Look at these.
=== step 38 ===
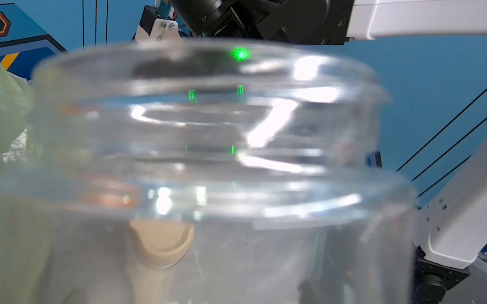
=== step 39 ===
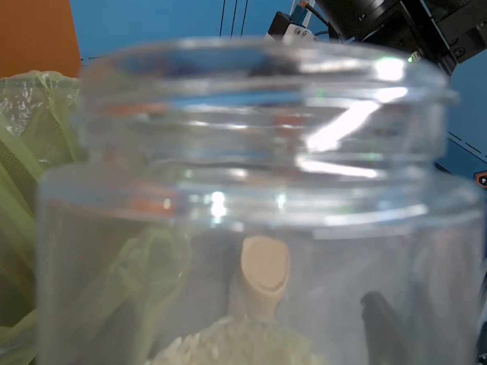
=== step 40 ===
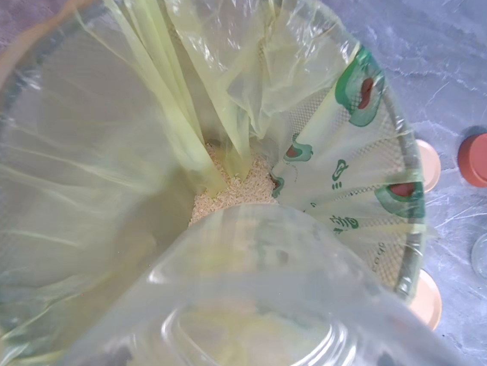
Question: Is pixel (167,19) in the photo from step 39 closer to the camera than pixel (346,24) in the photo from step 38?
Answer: No

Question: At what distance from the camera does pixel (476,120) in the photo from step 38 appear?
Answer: Approx. 61.0 centimeters

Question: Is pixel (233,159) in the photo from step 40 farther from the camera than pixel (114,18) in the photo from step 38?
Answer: No

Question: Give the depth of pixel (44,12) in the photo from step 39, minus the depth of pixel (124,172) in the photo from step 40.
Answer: 21.9 centimeters

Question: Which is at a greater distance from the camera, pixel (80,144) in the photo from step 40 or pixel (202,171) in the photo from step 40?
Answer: Pixel (202,171) in the photo from step 40

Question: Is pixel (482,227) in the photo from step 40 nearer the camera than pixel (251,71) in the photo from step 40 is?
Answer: No

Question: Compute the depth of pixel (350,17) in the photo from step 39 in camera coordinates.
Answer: Approx. 21.2 centimeters

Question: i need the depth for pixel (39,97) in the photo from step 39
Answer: Approx. 26.9 centimeters

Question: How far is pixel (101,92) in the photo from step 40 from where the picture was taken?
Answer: Approx. 17.2 centimeters

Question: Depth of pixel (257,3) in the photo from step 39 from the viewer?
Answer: Approx. 68.4 centimeters

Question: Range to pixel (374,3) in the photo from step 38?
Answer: Approx. 23.4 centimeters

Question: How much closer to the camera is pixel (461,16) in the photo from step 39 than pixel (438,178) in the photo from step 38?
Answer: 50.4 centimeters

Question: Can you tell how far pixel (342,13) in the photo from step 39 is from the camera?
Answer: Approx. 21.4 centimeters

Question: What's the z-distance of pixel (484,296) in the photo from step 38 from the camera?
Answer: Approx. 61.8 centimeters

